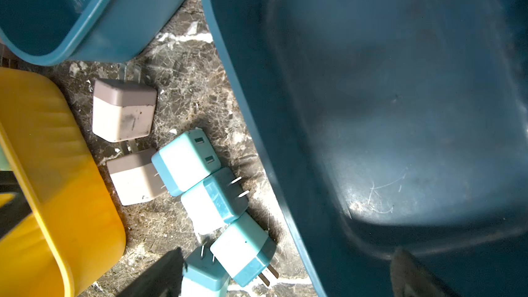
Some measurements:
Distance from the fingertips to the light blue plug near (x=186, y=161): 4.8 inches.
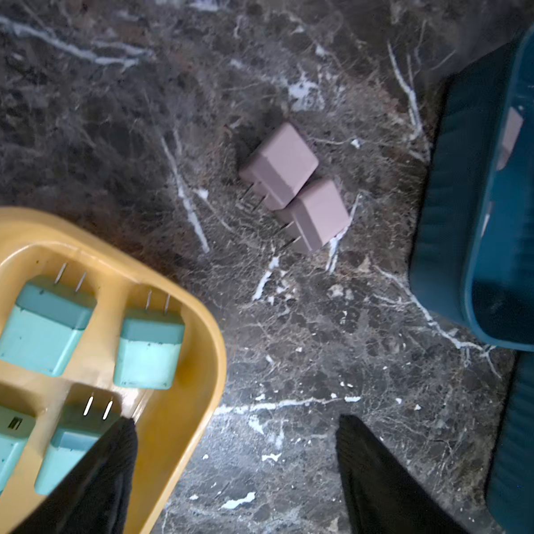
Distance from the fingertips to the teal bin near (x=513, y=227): 14.9 inches.
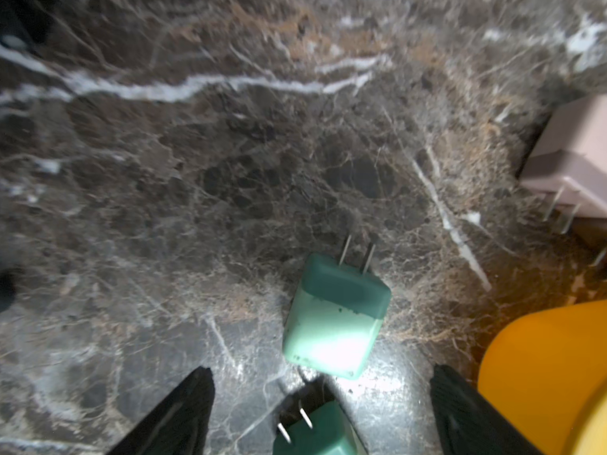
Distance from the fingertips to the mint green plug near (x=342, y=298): 1.3 inches.
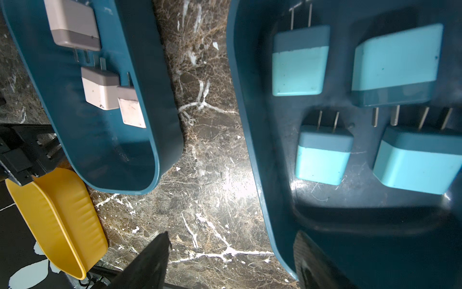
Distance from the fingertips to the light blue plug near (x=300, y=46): 5.5 inches.
